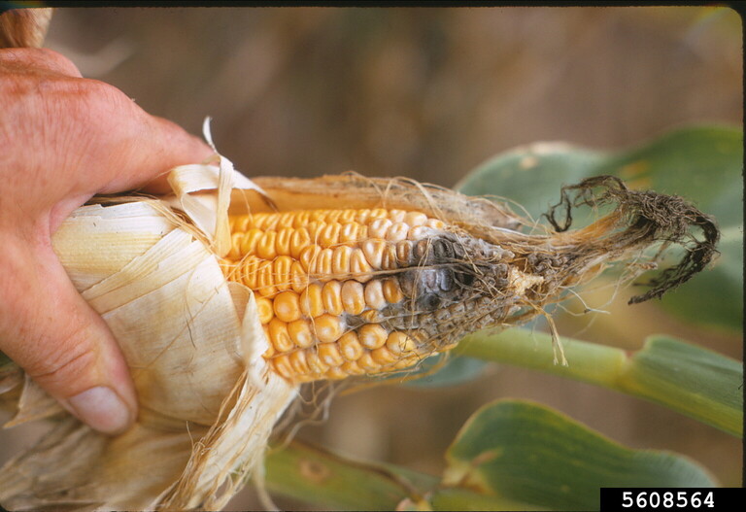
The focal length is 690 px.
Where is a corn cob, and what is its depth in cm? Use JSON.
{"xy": [400, 284], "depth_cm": 18.4}
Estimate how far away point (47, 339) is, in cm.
18.4
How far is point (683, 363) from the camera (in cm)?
23.5
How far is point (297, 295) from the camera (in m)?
0.191
